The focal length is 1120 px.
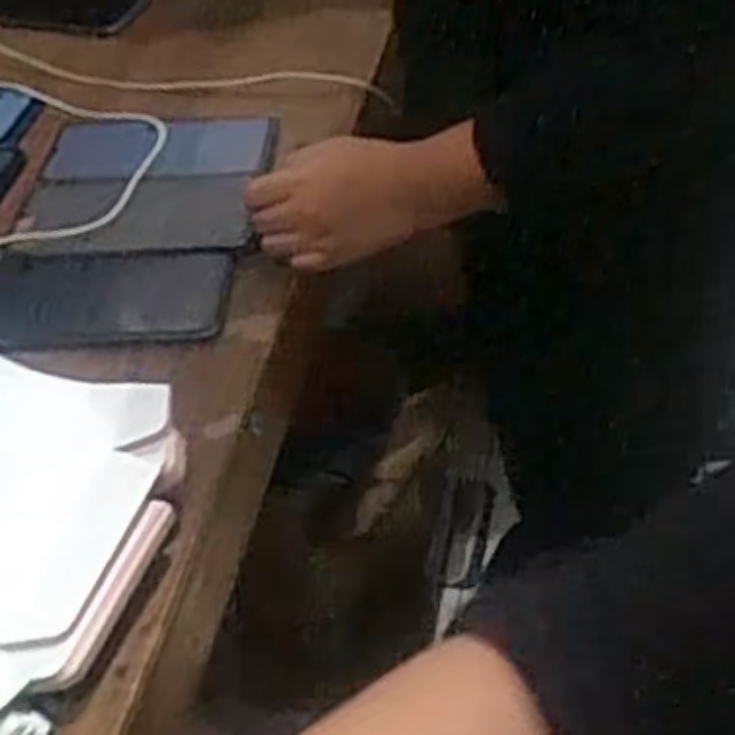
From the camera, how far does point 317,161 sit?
657 millimetres

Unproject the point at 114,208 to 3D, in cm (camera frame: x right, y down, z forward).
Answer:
(-16.1, -10.2, 71.9)

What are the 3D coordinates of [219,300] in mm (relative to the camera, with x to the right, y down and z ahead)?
(-89, -41, 681)

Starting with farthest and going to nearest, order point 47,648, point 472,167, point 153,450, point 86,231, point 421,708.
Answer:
1. point 86,231
2. point 472,167
3. point 153,450
4. point 47,648
5. point 421,708

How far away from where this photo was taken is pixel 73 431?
0.570 m

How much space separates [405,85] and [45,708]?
47.0 centimetres

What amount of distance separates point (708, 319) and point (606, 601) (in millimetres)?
189

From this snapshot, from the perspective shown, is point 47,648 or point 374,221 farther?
point 374,221

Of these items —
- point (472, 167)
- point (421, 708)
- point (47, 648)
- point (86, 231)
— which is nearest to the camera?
point (421, 708)

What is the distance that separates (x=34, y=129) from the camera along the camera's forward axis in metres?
0.804

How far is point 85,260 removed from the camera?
27.64 inches

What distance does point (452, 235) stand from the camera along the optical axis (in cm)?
67.2

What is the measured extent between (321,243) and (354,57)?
0.287m

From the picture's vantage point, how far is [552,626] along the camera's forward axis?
0.690 metres

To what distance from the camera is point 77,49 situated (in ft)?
2.966

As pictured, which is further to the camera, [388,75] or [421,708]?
[388,75]

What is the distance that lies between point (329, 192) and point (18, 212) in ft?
0.718

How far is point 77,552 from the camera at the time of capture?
544 mm

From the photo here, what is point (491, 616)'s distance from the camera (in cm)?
68.2

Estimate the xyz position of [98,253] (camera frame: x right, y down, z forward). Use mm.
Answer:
(-167, -72, 704)

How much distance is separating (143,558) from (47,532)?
5.8 cm

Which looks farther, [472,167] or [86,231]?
[86,231]

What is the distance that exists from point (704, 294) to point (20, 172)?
462 mm
